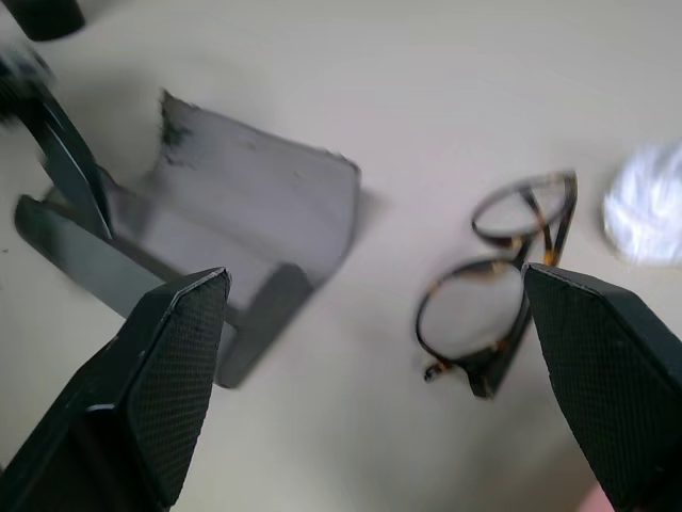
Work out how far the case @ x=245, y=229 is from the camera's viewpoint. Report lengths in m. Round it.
It's 0.23 m away.

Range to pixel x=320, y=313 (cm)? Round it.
Maybe 20 cm.

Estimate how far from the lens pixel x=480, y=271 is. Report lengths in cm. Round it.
The camera is 21 cm from pixel x=480, y=271.

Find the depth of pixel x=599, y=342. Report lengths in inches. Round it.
It's about 3 in away.

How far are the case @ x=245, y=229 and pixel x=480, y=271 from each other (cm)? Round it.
Approximately 13 cm.

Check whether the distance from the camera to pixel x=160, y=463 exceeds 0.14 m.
no

